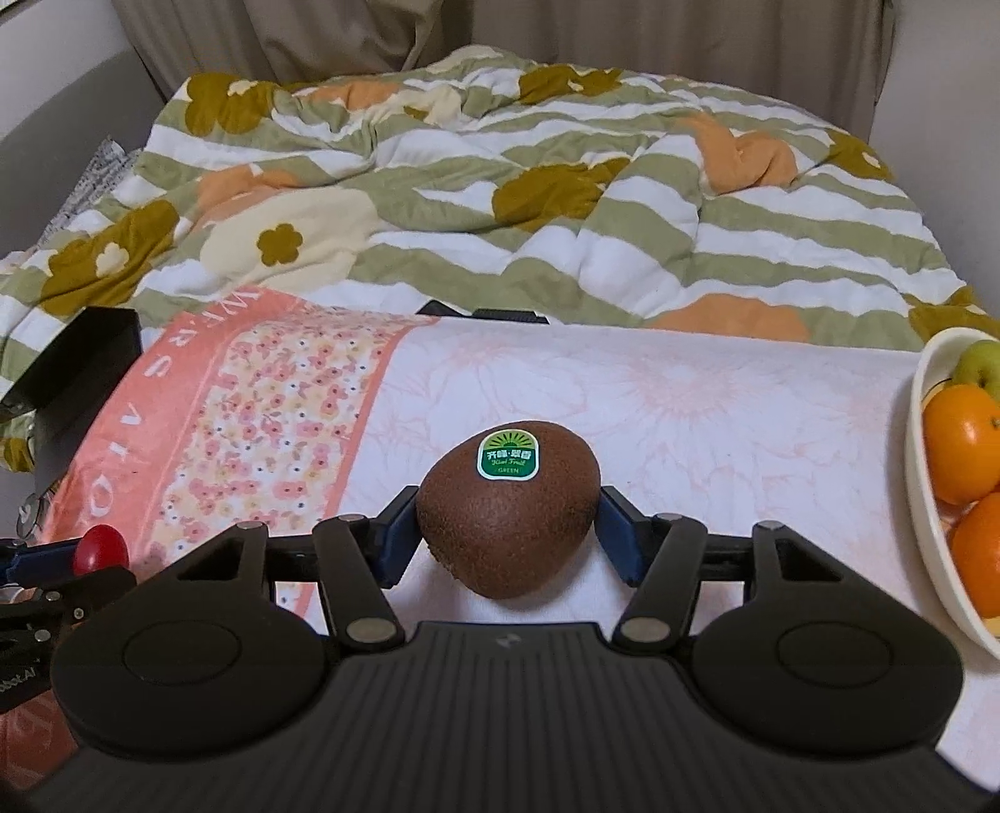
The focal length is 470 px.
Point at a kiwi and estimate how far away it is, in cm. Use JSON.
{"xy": [508, 506], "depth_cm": 12.0}
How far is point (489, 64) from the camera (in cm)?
87.7
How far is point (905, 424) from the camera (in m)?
0.185
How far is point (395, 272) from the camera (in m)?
0.540
